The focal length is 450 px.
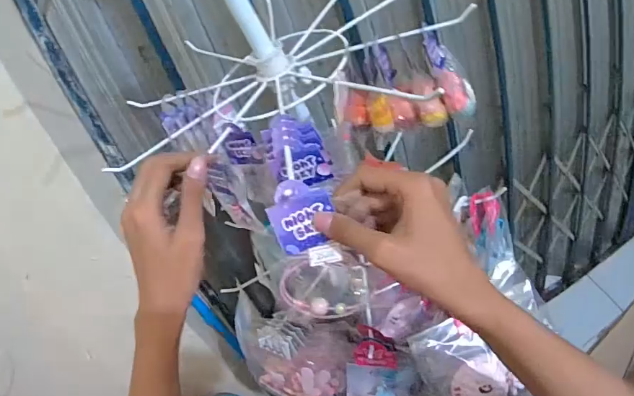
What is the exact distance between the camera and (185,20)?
2.334 feet

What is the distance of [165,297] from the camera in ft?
0.878

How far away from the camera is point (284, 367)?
1.734 ft

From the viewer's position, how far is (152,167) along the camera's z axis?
27.3cm

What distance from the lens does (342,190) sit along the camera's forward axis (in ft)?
0.910

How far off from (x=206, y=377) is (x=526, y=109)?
38.85 inches

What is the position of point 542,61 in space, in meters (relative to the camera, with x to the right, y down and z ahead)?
(0.527, -0.319, 0.910)

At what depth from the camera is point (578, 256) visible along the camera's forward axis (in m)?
1.419

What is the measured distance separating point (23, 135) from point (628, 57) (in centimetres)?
142.8

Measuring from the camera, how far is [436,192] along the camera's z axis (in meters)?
0.257

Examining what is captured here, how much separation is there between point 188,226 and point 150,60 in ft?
1.819

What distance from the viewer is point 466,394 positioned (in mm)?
409

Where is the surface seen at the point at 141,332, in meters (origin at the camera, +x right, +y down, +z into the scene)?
(-0.118, 0.091, 0.275)

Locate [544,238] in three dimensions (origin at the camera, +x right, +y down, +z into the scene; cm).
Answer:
(72.5, 12.7, 128.2)

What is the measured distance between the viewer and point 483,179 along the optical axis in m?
1.111
